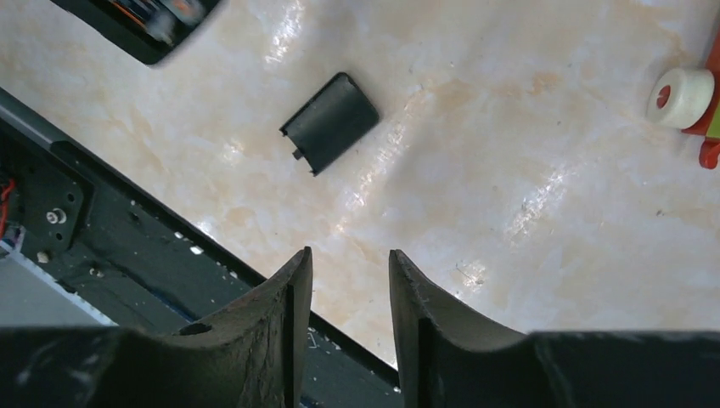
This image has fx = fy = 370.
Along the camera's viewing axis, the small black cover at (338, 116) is 22 cm out.
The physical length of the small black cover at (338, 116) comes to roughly 6 cm.
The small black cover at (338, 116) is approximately 4 cm in width.
